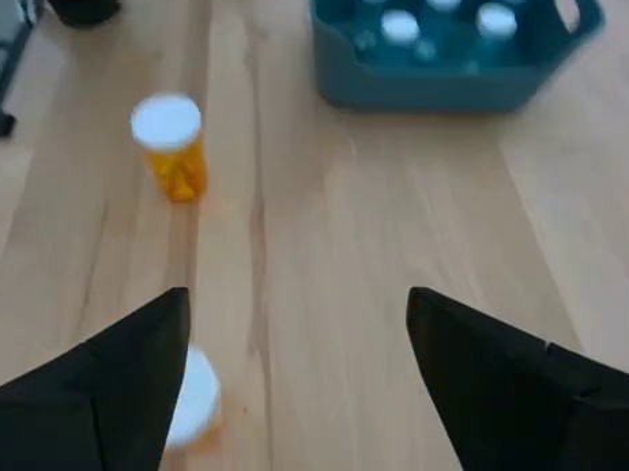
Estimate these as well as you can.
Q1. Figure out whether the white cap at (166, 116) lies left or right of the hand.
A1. Left

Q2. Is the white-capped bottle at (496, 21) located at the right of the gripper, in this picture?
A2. Yes

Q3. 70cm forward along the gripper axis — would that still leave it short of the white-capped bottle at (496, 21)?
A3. No

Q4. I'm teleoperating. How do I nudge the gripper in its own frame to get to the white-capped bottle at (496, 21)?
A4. Right 17.1cm; up 8.7cm; forward 26.8cm

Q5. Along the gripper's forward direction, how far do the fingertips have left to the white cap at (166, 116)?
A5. Around 19.6cm

